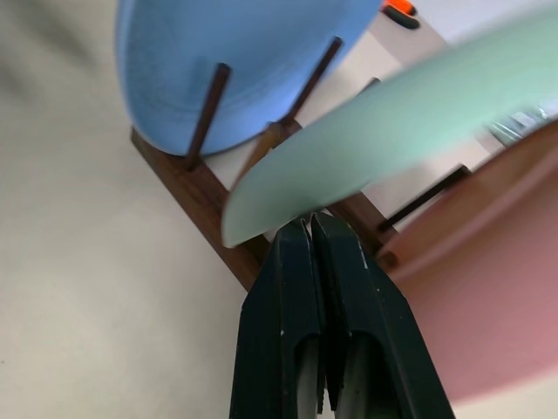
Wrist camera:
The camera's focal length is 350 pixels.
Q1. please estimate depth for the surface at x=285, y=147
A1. approx. 3.5 inches

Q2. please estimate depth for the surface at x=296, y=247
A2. approx. 2.9 inches

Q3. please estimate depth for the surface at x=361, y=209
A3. approx. 10.2 inches

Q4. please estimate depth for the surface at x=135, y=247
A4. approx. 7.8 inches

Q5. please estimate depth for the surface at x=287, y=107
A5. approx. 10.4 inches

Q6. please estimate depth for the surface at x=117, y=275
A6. approx. 7.3 inches

